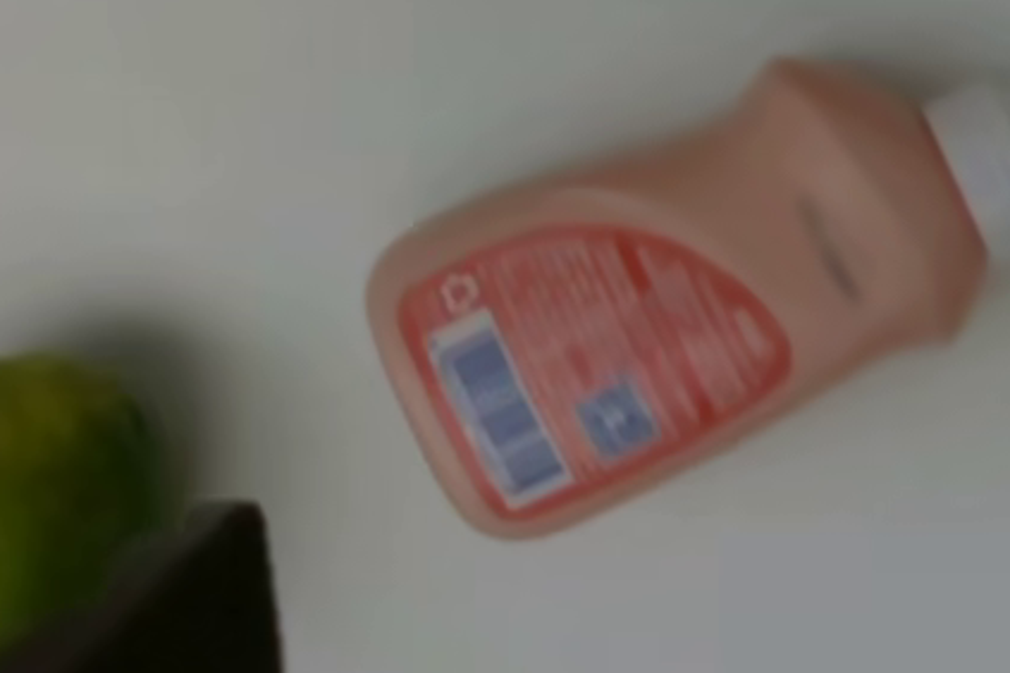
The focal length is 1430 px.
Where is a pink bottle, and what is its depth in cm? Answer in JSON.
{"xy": [588, 330], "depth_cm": 23.0}
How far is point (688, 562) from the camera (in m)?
0.260
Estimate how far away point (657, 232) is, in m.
0.231
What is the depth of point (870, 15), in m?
0.249
